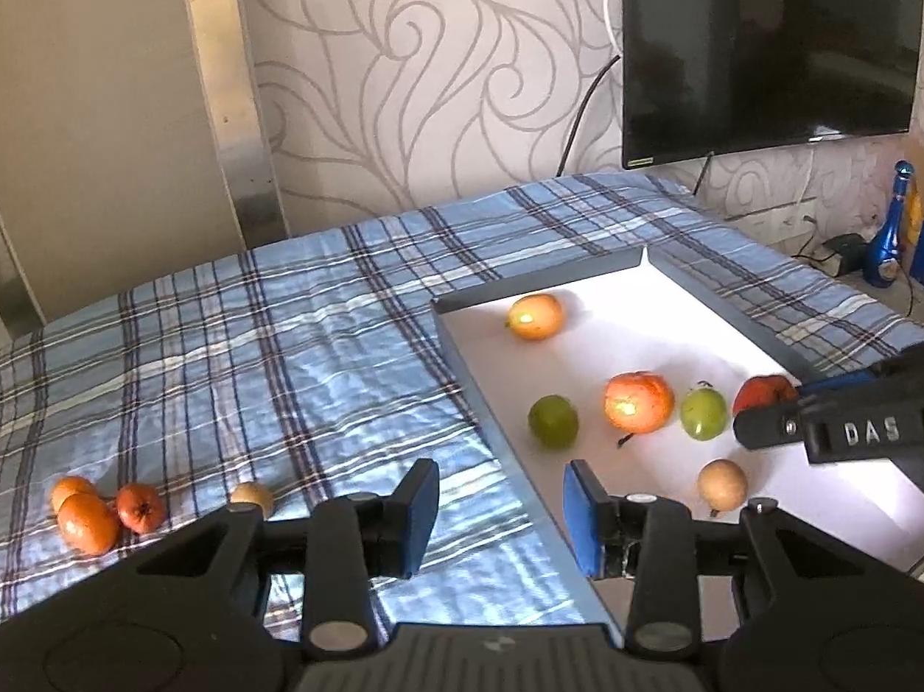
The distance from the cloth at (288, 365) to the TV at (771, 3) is 0.849 m.
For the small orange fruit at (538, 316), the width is 0.039 m.
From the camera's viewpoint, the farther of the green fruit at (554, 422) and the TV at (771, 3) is the TV.
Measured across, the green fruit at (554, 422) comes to 0.027 m.
